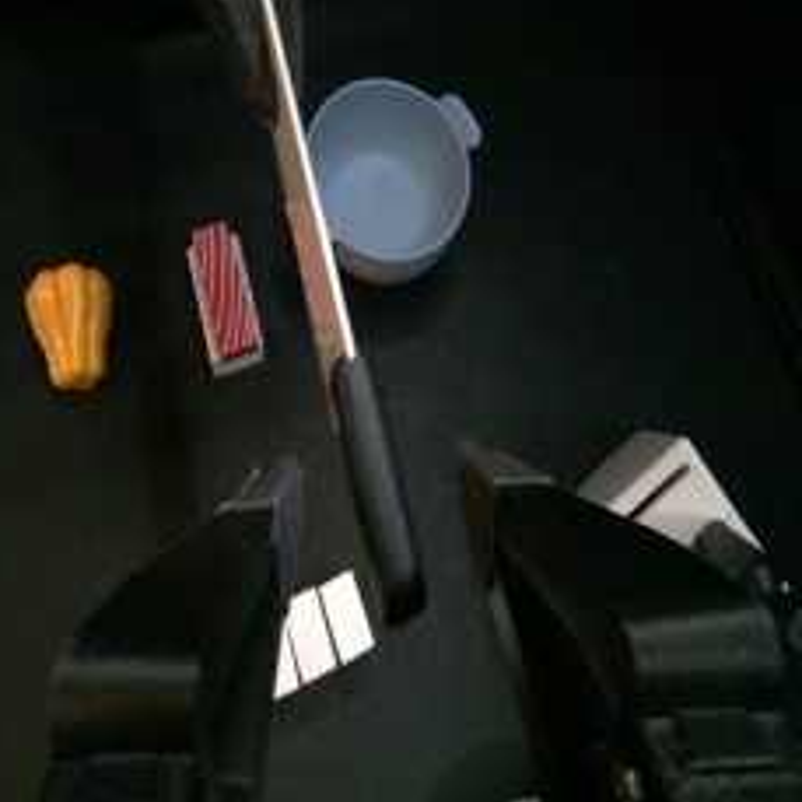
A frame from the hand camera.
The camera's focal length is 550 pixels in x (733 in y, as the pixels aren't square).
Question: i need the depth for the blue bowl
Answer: About 52.1 cm.

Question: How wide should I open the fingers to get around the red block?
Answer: About 4.4 cm.

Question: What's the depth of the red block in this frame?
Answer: About 44.6 cm.

